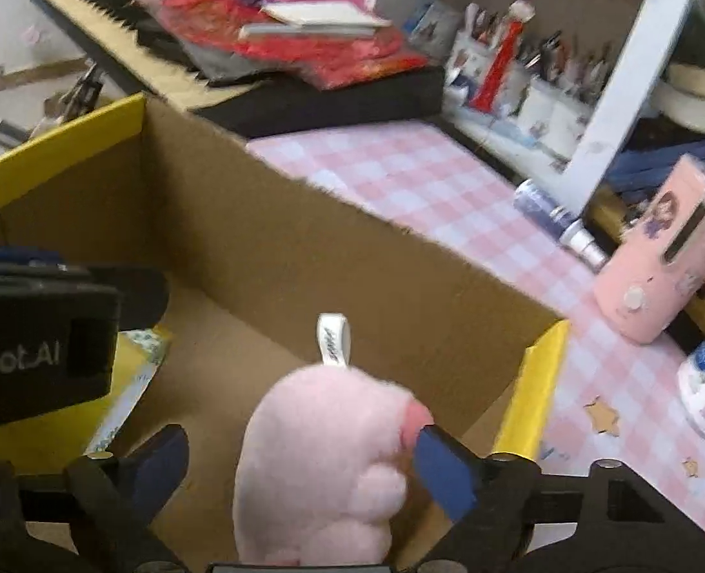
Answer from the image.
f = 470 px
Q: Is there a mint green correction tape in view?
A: no
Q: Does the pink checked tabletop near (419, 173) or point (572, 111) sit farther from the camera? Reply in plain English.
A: The farther one is point (572, 111).
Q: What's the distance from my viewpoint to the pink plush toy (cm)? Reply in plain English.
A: Around 17.1 cm.
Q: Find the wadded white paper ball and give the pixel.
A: I can't find the wadded white paper ball in this picture.
